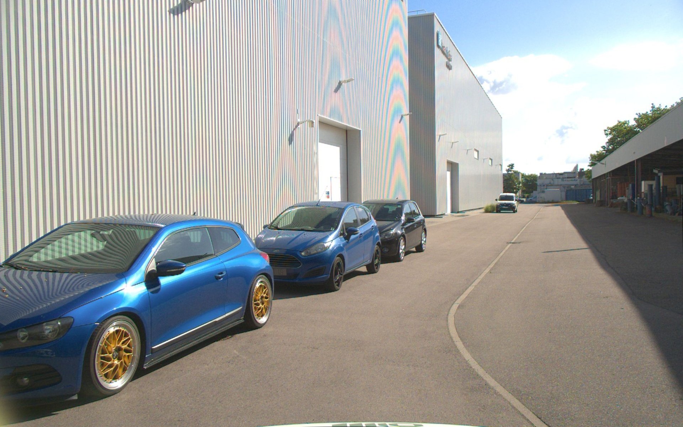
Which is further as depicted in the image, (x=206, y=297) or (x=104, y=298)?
(x=206, y=297)

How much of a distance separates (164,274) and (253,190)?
11438mm

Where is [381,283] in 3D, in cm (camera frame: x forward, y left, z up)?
(1074, -65, -131)

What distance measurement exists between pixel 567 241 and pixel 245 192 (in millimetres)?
10699

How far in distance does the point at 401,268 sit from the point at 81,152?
6.96 metres

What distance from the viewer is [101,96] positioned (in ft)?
36.4

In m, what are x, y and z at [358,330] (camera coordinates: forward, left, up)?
(7.04, -0.13, -1.41)

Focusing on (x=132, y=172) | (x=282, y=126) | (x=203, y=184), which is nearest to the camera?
(x=132, y=172)

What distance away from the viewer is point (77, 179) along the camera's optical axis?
10476 millimetres

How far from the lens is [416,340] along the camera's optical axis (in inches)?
259

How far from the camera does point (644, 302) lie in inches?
304

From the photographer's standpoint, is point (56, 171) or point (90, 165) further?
point (90, 165)

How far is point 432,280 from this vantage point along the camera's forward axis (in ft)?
36.7

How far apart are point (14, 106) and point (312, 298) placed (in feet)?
18.4

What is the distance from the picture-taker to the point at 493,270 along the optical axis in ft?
41.4

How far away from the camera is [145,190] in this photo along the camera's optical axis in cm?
1221

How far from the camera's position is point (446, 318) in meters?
7.80

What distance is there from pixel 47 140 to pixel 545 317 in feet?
27.9

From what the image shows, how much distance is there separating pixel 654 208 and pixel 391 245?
108ft

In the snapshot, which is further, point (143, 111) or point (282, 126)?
point (282, 126)

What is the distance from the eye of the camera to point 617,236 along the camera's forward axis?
20.0 metres

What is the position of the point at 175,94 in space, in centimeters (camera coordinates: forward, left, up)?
(1326, 395, 254)

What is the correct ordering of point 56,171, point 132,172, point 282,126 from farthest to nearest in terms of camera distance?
point 282,126, point 132,172, point 56,171
